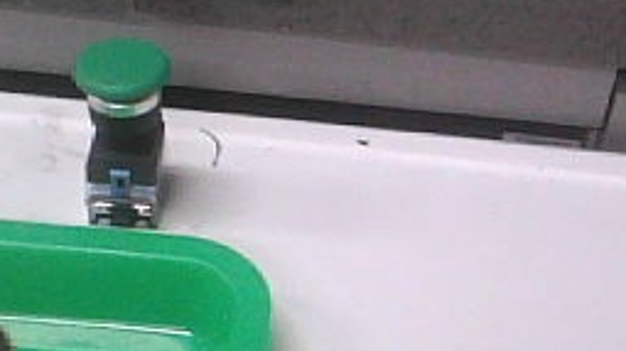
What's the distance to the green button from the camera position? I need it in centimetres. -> 48.2 cm
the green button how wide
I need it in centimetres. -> 3.6 cm
